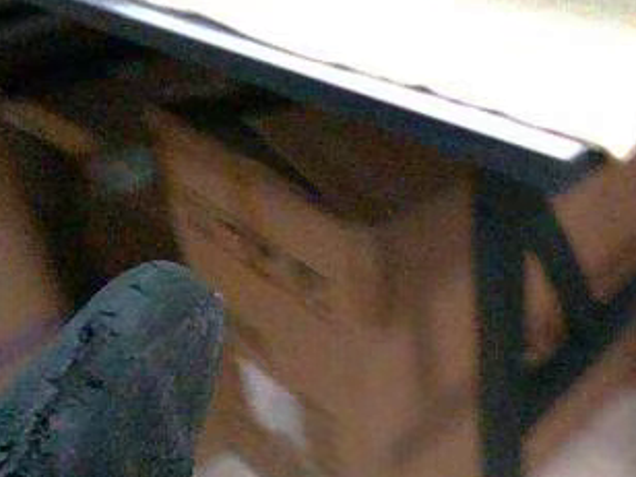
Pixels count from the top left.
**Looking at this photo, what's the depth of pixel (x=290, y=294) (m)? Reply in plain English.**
0.747 m.

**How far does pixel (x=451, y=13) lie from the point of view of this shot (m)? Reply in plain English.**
Approximately 0.419 m.

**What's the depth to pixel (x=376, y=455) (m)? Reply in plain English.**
The depth is 0.747 m.

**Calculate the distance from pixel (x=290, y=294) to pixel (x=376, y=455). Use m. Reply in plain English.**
About 0.163 m, straight-line.

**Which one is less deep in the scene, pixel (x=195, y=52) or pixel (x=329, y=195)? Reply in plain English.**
Pixel (x=195, y=52) is closer to the camera.

